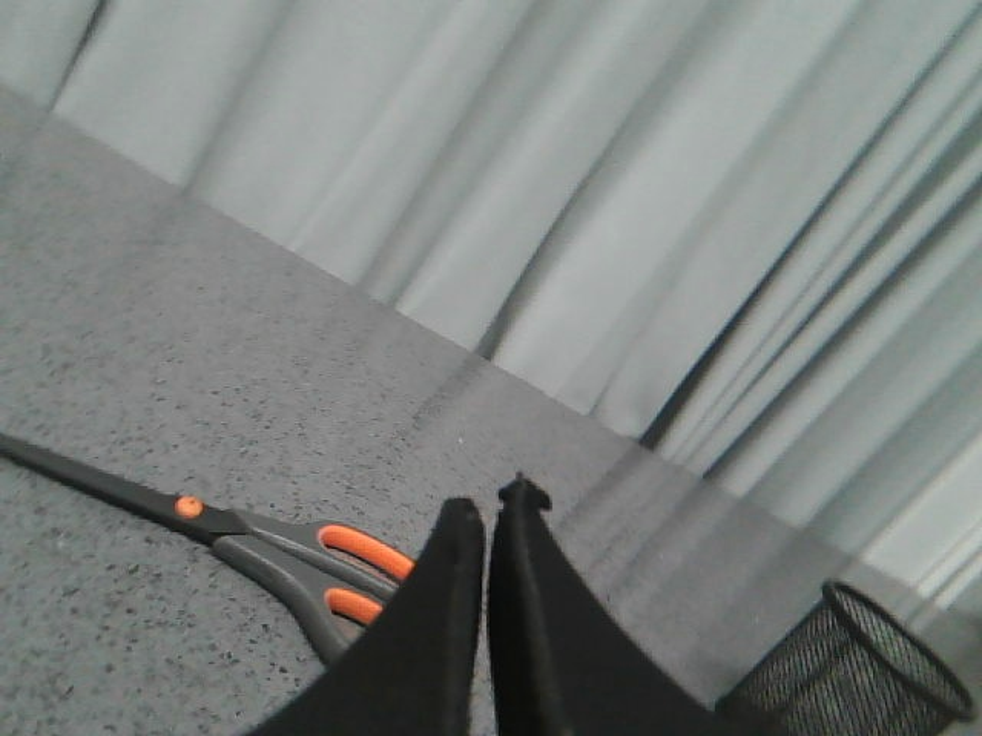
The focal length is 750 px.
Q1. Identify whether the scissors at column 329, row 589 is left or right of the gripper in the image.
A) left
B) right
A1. A

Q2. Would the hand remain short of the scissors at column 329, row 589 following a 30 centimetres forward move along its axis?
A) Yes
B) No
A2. B

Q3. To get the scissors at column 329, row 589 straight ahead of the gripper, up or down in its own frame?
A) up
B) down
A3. B

